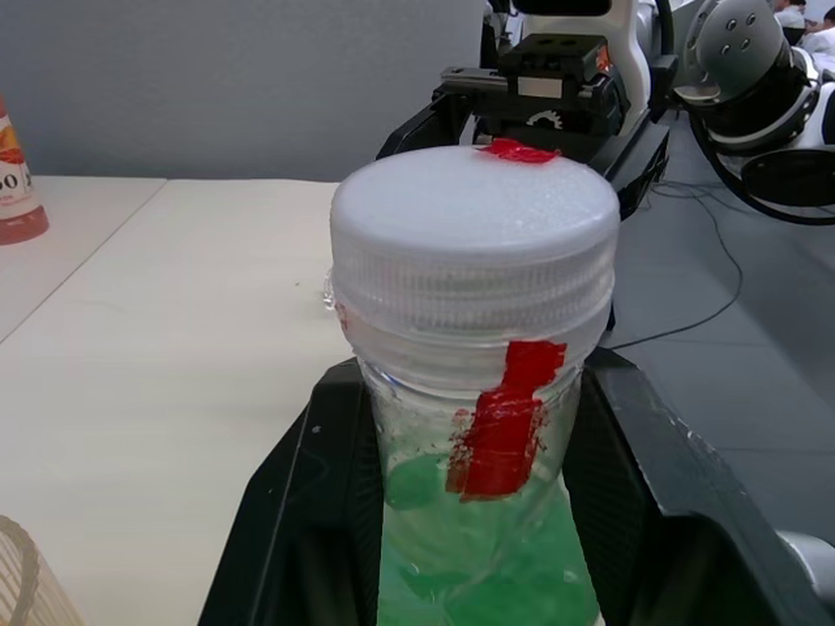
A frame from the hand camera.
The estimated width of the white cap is 3cm.
